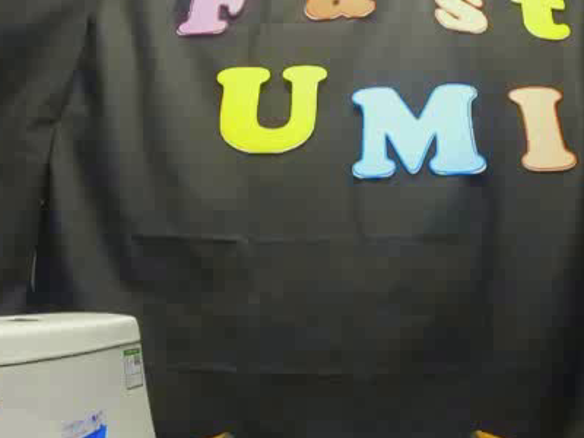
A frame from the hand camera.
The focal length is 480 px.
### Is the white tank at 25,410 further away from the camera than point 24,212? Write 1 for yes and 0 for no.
0

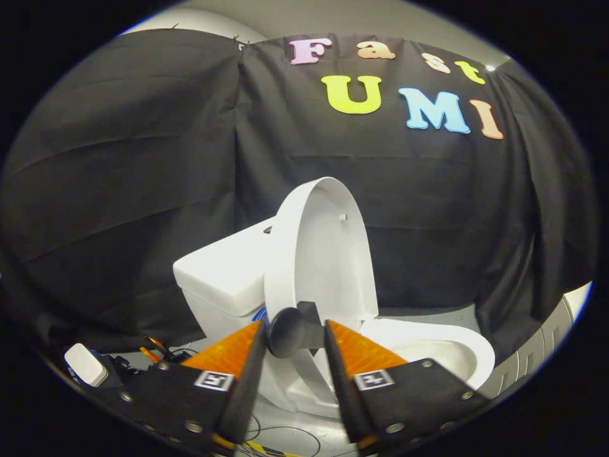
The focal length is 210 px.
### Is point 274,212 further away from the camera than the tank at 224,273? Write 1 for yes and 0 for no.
1

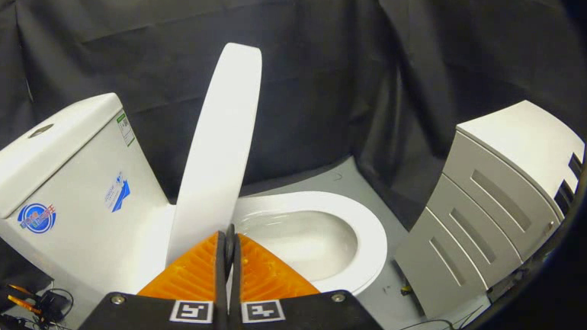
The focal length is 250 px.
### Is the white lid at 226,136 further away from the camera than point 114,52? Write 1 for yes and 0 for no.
0

